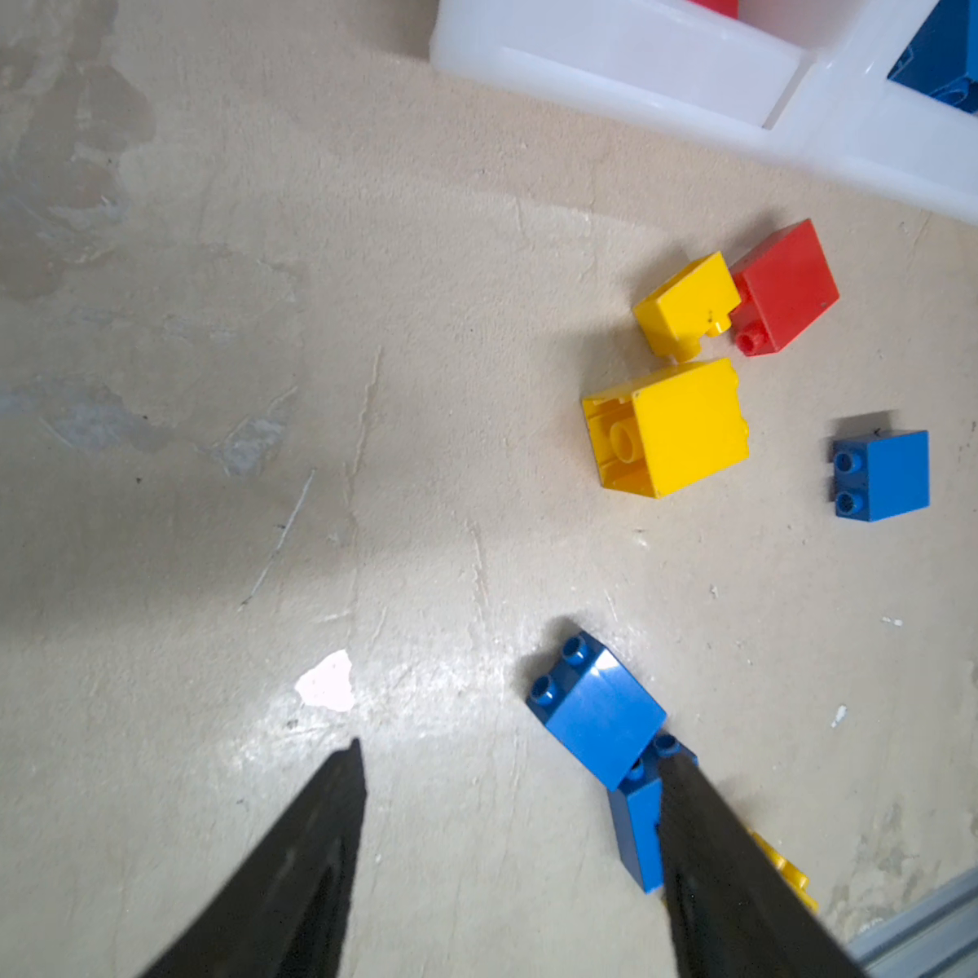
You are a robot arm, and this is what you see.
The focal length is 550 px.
In a NumPy image array indexed as img[row, col] with row 0 at the top, is the row index of the blue lego at (592, 704) larger than that of the red lego at (781, 276)?
Yes
Filling the blank in 'the blue lego at (592, 704) is to the ___ of the red lego at (781, 276)', which word makes it true, left or right?
Left
If someone behind the camera can't find the red lego at (781, 276), should I say check to the left or right of the blue lego at (592, 704)?
Right
Which side of the gripper, left or right, faces away from the square yellow brick at (667, 425) in the camera image?
Left
